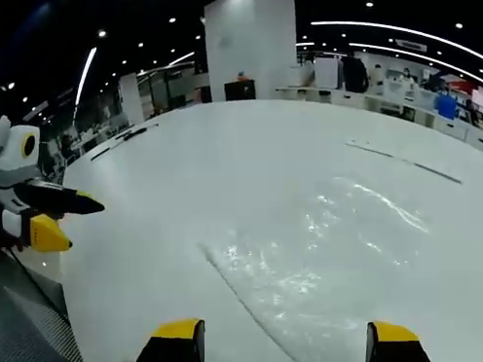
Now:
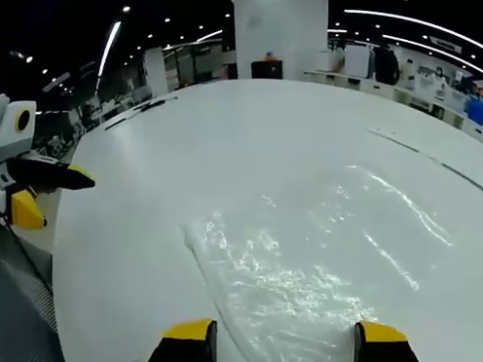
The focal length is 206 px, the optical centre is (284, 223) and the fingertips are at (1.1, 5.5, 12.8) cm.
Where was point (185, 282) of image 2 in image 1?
[211, 292]
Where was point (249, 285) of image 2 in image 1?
[268, 288]
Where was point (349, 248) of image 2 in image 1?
[341, 248]
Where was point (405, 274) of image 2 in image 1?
[393, 264]
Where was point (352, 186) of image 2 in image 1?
[336, 195]
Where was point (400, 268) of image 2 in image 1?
[388, 259]
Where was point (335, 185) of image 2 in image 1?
[319, 196]
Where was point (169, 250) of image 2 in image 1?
[190, 266]
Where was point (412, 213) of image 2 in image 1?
[391, 211]
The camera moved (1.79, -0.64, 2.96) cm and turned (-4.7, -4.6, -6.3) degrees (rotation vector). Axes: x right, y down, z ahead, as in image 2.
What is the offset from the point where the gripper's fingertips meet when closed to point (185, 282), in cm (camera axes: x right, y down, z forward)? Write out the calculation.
Match in image 1: (211, 292)
Lens distortion: too large to triangulate
Depth ≈ 14.5 cm
Right of the camera ≈ -7.9 cm
Down from the camera ≈ 4.7 cm
From the fingertips = (right, down, depth) − fingertips = (-7.9, 4.7, 14.5) − (1.1, 5.5, 12.8) = (-9.0, -0.8, 1.7) cm
Between the fingers? no
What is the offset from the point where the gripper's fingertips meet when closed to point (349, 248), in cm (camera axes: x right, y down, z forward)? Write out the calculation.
Match in image 1: (341, 248)
Lens distortion: small
Without the rotation = (341, 248) rotated by (4.7, 4.6, 6.3) degrees = (356, 239)
Disparity in y = 239 − 248 = -9 px, too small to triangulate
Depth ≈ 17.0 cm
Right of the camera ≈ 5.5 cm
Down from the camera ≈ 2.2 cm
From the fingertips = (right, down, depth) − fingertips = (5.5, 2.2, 17.0) − (1.1, 5.5, 12.8) = (4.4, -3.3, 4.2) cm
Between the fingers? no
